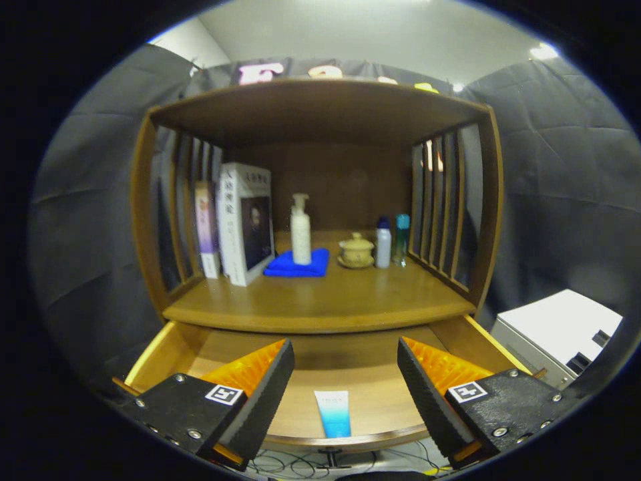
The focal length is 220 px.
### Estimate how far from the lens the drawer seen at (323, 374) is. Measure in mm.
About 301 millimetres from the camera.

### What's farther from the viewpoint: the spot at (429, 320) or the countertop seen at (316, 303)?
I'd go with the countertop seen at (316, 303).

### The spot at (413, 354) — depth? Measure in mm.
Somewhere near 108 millimetres.

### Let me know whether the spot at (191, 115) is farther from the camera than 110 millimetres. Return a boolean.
True

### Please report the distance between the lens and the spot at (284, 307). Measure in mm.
331 millimetres, roughly.

